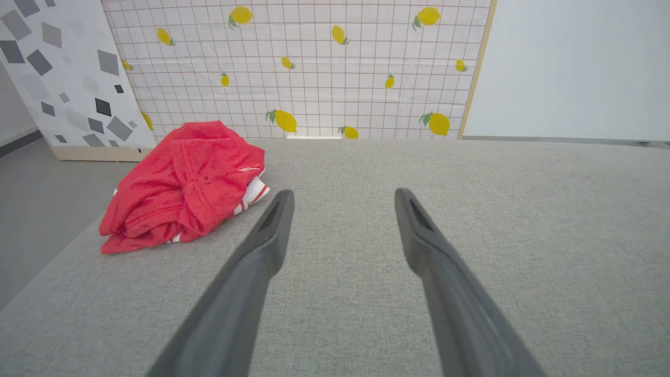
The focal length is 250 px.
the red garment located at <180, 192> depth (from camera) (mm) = 276
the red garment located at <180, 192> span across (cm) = 17.5
